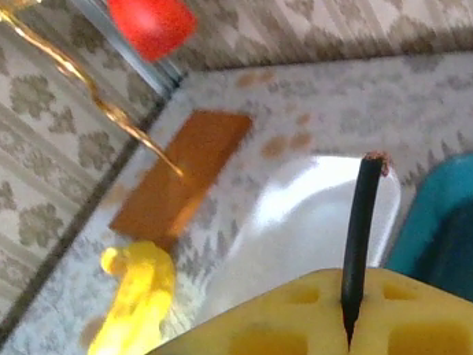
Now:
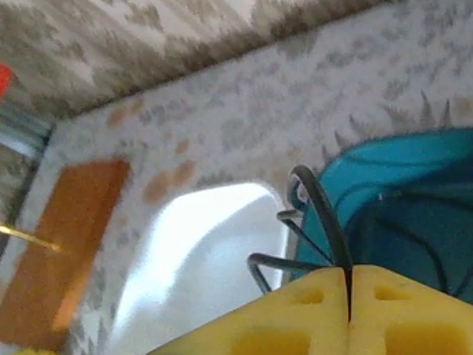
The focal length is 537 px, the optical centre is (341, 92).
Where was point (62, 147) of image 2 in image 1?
[192, 93]
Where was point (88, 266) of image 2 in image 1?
[202, 194]
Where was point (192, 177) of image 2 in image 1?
[308, 146]
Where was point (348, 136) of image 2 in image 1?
[454, 147]
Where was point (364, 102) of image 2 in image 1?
[472, 123]
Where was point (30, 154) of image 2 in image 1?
[160, 92]
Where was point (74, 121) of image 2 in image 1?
[206, 75]
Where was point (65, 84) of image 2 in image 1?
[210, 41]
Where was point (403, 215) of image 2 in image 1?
out of view
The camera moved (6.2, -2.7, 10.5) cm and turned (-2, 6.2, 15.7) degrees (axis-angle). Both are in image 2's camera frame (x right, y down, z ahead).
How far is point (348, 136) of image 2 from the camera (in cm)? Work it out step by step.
Same point in image 1: (454, 147)
Lens distortion: small
Without the rotation = (454, 147) rotated by (2, -6.2, -15.7) degrees = (403, 103)
Parallax in x = 403 − 348 = 55 px
Pixels from centre = 403 − 341 = 62 px
Depth = (focal length × move right − pixels from centre × move ahead) / parallax = (537 × 6.2 − 62 × 10.5) / 55 = (3329.4 − 651) / 55 = 2678.4 / 55 = 48.7 cm
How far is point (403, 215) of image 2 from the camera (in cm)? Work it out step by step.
Same point in image 1: out of view, so can't triangulate
Depth ≈ 40.9 cm
